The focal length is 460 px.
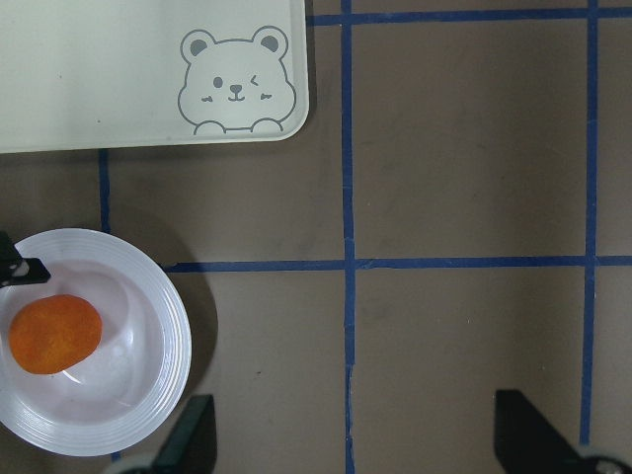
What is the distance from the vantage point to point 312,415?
0.475 m

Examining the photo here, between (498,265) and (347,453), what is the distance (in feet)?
0.814

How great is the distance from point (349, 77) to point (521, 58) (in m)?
0.166

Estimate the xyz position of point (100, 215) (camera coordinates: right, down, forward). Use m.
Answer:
(-0.220, -0.022, 0.464)

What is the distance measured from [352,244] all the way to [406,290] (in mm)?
72

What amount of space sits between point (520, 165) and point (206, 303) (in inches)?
13.42

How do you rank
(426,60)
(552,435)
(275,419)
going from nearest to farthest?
1. (552,435)
2. (426,60)
3. (275,419)

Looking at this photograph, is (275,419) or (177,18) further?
(275,419)

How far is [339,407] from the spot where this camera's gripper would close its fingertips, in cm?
33.5

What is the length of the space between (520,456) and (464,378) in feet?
1.187

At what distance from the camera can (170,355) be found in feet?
1.475

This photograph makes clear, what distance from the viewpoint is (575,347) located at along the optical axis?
1.513ft

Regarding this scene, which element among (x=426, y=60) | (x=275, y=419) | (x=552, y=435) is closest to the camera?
(x=552, y=435)

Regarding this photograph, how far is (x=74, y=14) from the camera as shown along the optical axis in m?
0.445

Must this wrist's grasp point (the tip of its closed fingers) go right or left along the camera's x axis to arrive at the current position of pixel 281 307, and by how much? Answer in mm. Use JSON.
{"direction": "left", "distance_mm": 48}

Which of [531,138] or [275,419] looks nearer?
[531,138]

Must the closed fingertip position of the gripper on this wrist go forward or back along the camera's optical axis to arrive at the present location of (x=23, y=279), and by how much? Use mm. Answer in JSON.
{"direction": "forward", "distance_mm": 165}

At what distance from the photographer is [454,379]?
468 mm

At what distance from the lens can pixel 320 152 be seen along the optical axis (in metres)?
0.452

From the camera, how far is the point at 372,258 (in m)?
0.460

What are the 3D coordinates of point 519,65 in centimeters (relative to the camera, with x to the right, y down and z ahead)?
(19.4, -16.5, 44.0)

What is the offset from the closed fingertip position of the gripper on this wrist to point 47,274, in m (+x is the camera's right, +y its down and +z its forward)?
(-0.211, -0.030, 0.179)

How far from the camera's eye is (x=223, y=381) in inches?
18.69

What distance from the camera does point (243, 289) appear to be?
466 millimetres

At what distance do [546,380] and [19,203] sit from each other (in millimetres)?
565

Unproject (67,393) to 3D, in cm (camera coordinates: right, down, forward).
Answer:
(-25.5, 16.0, 46.7)
